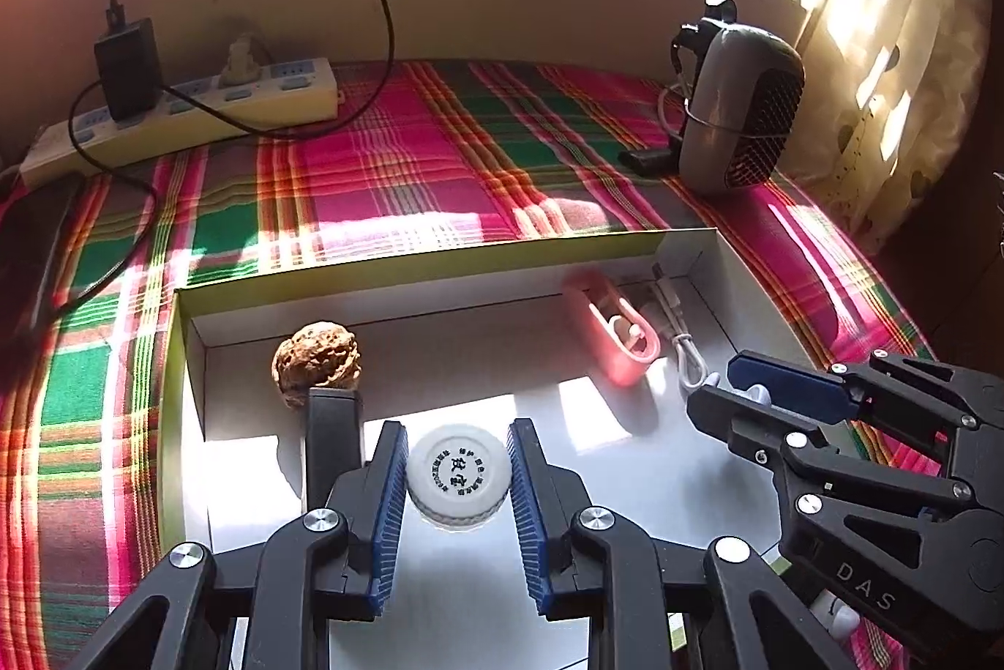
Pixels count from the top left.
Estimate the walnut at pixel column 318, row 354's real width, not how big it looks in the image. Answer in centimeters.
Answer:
2.0 cm
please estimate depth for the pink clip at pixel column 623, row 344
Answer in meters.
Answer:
0.174 m
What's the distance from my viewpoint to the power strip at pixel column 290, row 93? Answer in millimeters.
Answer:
265 mm
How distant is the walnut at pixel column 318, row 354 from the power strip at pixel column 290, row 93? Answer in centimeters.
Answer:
22.0 cm
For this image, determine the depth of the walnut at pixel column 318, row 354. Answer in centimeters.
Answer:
13.5 cm
